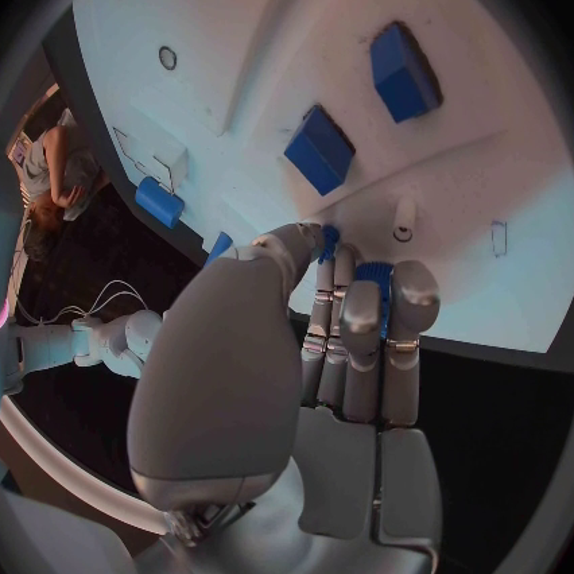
what depth is the small blue cylinder seen at [158, 201] at
Measure in cm. Answer in JSON.

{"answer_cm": 17.7}

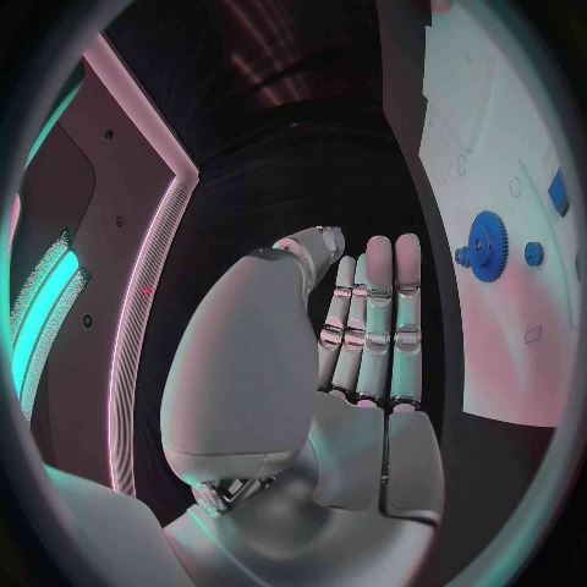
what depth is the spot at pixel [350, 149] at
Measure in cm. Answer in JSON.

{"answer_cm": 76.7}

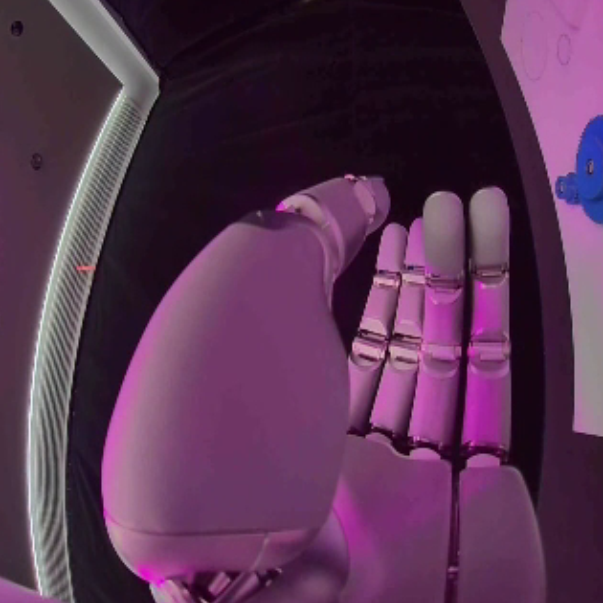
what depth is the spot at pixel [450, 60] at
Measure in cm. Answer in JSON.

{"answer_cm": 59.5}

